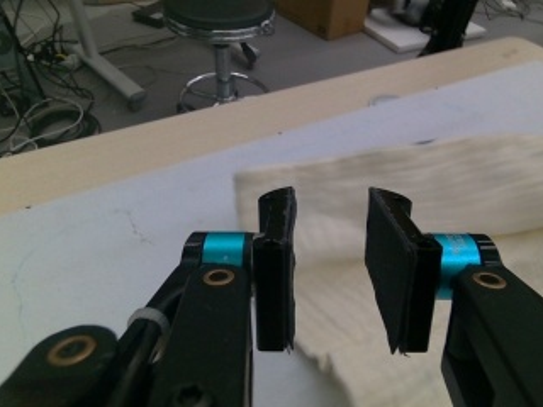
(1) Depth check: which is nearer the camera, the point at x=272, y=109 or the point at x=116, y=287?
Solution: point at x=116, y=287
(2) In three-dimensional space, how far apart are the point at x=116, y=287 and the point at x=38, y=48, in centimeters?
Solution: 187.1
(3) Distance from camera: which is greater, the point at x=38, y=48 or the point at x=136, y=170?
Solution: point at x=38, y=48
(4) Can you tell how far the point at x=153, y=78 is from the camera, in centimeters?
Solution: 162.5
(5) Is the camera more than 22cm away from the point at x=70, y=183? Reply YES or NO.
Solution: YES.
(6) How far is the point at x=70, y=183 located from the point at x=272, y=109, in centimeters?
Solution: 19.0
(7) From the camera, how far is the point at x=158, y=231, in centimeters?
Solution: 25.2
